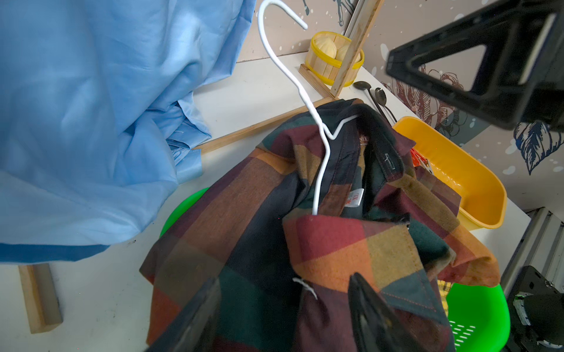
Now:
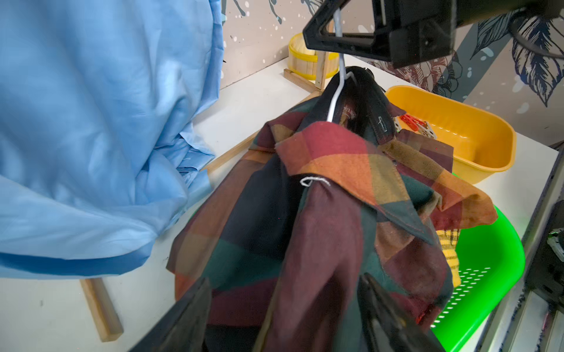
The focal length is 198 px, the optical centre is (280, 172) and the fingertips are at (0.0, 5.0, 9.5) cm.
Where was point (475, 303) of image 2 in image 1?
out of view
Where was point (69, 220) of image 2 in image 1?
[24, 200]
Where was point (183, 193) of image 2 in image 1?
[173, 176]
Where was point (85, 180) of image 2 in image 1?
[54, 136]
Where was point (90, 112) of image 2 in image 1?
[81, 50]
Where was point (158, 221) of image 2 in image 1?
[144, 214]
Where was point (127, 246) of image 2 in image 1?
[99, 239]
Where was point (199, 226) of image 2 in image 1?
[196, 236]
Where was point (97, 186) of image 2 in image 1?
[69, 147]
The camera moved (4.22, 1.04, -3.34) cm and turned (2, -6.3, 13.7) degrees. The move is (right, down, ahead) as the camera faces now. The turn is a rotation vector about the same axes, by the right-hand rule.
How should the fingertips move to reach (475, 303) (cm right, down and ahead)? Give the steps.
In image 1: out of view, so can't triangulate
Depth by eye: about 20.6 cm
Right of the camera: about 20.3 cm
Down from the camera: about 12.9 cm
From the fingertips = (right, down, depth) - fingertips = (20.3, 12.9, 20.6) - (0.0, 5.0, 9.5) = (20.3, 7.9, 11.1) cm
Between the fingers? no
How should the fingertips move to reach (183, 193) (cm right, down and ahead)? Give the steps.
In image 1: (173, 176)
Lens distortion: small
Corrected for the turn = (173, 176) rotated by (-2, 6.3, -13.7) degrees = (204, 204)
Parallax in x = 204 - 183 = 21 px
Pixels from centre = 204 - 280 = -76 px
Depth = (focal length * move right - pixels from centre * move ahead) / parallax = (198 * 4.22 - (-76) * (-3.34)) / 21 = (835.56 - 253.84) / 21 = 581.72 / 21 = 27.7 cm
Right of the camera = (x - centre x) * depth / focal length = (183 - 280) * 27.7 / 198 = -13.6 cm
Down from the camera = (y - centre y) * depth / focal length = (193 - 172) * 27.7 / 198 = 2.9 cm
From the fingertips = (right, down, depth) - fingertips = (-13.6, 2.9, 27.7) - (0.0, 5.0, 9.5) = (-13.6, -2.1, 18.2) cm
Between the fingers? no
